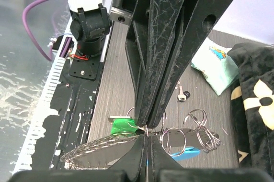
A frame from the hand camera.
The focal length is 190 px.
finger-to-blue-tagged key at <185, 154> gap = 4 cm.
fingertip-to-green-tagged key at <122, 127> lateral offset = Left 2 cm.
